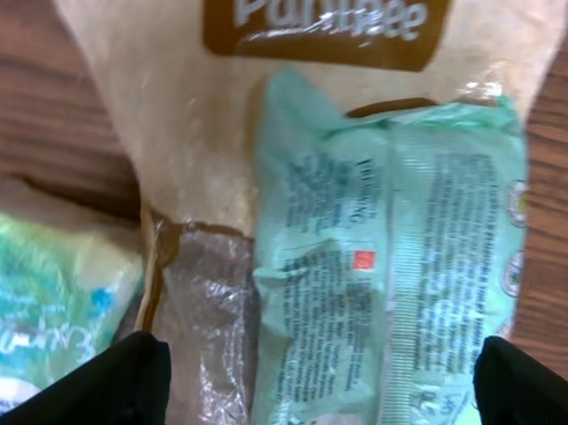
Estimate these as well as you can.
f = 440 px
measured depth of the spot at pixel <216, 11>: 0.11 m
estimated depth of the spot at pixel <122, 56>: 0.12 m
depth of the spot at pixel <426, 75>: 0.13 m
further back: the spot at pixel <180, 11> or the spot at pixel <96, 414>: the spot at pixel <180, 11>
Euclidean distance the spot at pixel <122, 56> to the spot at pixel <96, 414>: 0.09 m
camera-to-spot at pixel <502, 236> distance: 0.11 m
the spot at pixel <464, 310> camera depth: 0.12 m
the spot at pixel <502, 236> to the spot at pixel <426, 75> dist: 0.05 m
